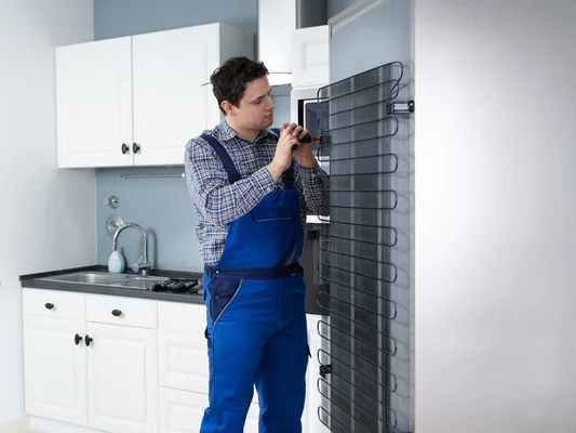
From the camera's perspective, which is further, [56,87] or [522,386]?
[56,87]

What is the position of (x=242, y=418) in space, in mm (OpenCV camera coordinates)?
(-127, 562, 1943)

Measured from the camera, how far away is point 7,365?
3.45 m

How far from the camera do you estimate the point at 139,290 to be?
3.13m

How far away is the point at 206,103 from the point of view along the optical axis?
3176 mm

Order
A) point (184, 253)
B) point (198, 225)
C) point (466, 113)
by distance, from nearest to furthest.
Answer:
point (466, 113)
point (198, 225)
point (184, 253)

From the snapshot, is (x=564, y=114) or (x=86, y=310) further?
(x=86, y=310)

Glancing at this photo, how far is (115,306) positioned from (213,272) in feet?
4.52

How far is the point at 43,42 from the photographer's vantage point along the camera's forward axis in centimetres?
365

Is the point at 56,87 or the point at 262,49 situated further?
the point at 56,87

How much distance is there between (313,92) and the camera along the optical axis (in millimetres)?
2771

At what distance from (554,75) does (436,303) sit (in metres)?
0.54

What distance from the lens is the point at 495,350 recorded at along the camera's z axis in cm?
145

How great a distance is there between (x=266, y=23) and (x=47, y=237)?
1685mm

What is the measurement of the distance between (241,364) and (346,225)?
48cm

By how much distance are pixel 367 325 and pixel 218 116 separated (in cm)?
171

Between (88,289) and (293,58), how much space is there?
1462mm

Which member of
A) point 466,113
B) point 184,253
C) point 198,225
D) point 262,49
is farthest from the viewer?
point 184,253

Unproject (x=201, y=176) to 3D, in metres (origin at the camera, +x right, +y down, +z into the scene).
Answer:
(-0.24, -0.11, 1.96)

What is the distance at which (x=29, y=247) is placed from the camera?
359 centimetres

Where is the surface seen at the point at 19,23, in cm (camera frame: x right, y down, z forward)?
(-136, -98, 353)

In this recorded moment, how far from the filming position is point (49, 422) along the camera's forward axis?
3.50 meters

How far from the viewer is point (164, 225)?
12.3 feet
